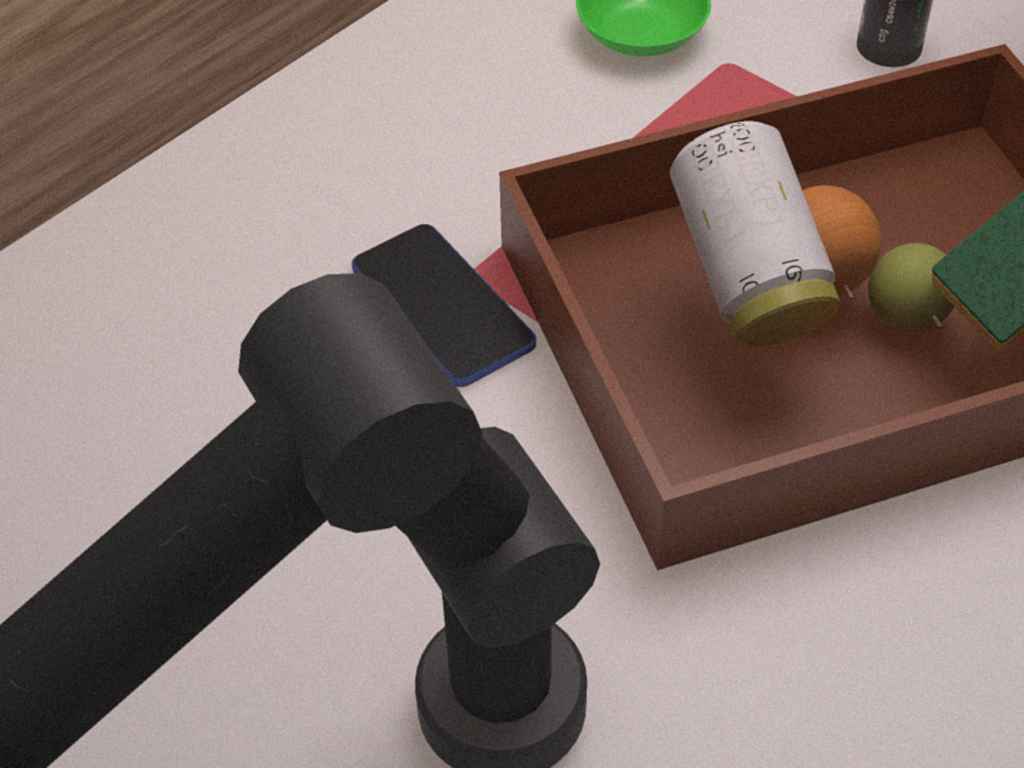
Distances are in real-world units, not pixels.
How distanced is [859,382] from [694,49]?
1.208 ft

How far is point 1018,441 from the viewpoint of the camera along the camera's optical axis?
1.07m

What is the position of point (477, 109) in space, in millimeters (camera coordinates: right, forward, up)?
(-27, 1313, 218)

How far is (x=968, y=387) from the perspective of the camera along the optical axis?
111.9 centimetres

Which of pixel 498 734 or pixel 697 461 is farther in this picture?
pixel 697 461

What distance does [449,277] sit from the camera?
118.6 cm

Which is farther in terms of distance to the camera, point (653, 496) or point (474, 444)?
point (653, 496)

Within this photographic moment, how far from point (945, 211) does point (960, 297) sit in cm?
17.5

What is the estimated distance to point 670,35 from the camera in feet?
4.46

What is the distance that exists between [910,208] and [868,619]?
14.16 inches

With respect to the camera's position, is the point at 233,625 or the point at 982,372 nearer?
the point at 233,625

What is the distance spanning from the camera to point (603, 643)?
100.2cm

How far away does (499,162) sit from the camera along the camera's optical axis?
1273 millimetres

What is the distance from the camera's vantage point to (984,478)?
107.5 cm

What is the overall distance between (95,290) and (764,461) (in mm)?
509

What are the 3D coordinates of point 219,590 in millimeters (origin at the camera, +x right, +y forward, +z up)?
(-120, 681, -85)

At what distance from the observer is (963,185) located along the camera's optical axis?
48.94 inches
